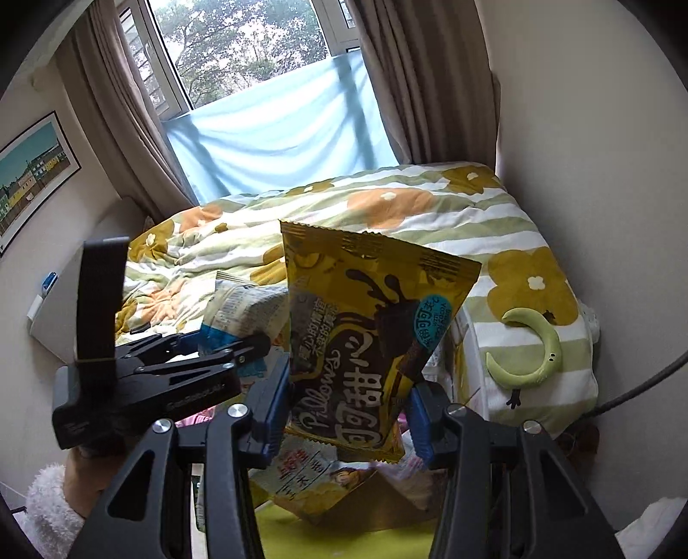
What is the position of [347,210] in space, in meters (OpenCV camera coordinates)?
(0.005, -0.272, 0.861)

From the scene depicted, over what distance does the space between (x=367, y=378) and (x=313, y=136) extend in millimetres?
1420

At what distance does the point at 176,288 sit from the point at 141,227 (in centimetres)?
73.9

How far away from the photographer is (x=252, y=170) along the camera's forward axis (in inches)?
52.85

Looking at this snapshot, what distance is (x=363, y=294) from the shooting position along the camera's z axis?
0.285 ft

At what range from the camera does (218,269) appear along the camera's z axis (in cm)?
94.2

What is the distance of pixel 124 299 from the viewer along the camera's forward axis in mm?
884

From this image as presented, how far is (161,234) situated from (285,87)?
0.968 meters

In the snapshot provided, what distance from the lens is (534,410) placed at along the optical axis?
37.8 cm

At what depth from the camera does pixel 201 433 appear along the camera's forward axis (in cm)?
6.5

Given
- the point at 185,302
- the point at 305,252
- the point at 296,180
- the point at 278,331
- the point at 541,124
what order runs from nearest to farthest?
the point at 305,252, the point at 278,331, the point at 541,124, the point at 185,302, the point at 296,180

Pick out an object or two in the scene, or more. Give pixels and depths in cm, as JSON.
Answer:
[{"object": "yellow chocolate snack bag", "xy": [366, 340], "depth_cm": 8.9}]

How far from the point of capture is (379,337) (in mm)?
88

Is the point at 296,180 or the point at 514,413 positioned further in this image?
the point at 296,180

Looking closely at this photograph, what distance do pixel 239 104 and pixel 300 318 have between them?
148.1 cm

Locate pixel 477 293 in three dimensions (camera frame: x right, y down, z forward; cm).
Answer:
(31.2, 0.4, 57.0)

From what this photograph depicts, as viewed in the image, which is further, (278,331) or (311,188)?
(311,188)

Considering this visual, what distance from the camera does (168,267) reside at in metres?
1.048
